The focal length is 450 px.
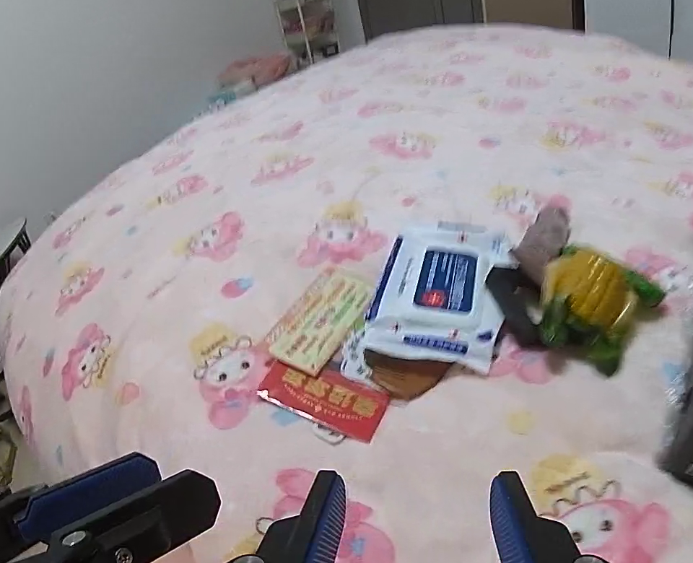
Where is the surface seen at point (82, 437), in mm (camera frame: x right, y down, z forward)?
(-247, 126, 338)

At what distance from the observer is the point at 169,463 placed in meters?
0.28

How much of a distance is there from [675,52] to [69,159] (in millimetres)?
2662

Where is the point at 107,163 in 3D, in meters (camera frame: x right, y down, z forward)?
(-1.155, -0.611, 1.888)

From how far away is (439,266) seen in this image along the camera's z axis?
1.180 ft

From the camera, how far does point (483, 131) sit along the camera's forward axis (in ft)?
1.96

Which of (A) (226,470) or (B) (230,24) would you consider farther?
(B) (230,24)

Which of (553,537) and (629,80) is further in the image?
(629,80)

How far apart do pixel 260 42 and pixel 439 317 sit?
8.237 ft

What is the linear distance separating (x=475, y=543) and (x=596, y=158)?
48.6 centimetres

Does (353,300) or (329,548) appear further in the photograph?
(353,300)

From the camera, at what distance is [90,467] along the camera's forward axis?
318 mm

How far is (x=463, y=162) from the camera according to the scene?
20.75 inches

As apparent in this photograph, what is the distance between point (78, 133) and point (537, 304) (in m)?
2.13

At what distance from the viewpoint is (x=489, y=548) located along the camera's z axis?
19.6 centimetres

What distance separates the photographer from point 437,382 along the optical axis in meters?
0.29

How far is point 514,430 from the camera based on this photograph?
24.6 centimetres

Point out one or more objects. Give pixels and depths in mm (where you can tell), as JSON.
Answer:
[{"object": "pink patterned blanket", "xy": [493, 112], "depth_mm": 649}, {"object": "small table", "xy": [2, 244]}]
